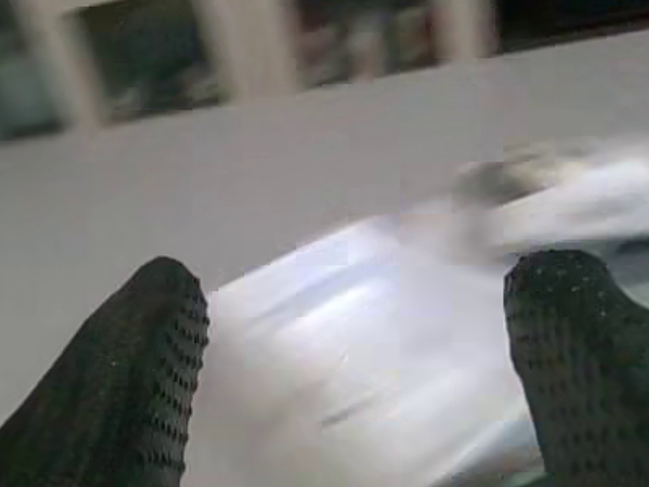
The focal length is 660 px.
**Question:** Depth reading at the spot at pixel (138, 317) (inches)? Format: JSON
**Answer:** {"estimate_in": 3.2}

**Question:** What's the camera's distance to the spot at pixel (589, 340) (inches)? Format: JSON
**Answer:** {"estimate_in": 3.0}

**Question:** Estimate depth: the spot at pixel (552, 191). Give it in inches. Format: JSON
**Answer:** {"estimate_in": 11.0}

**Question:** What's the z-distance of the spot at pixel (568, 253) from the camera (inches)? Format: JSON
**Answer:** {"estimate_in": 3.7}

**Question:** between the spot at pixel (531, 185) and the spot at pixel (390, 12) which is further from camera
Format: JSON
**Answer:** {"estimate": "spot at pixel (390, 12)"}

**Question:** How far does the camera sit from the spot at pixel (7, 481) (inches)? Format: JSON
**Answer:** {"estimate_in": 2.4}

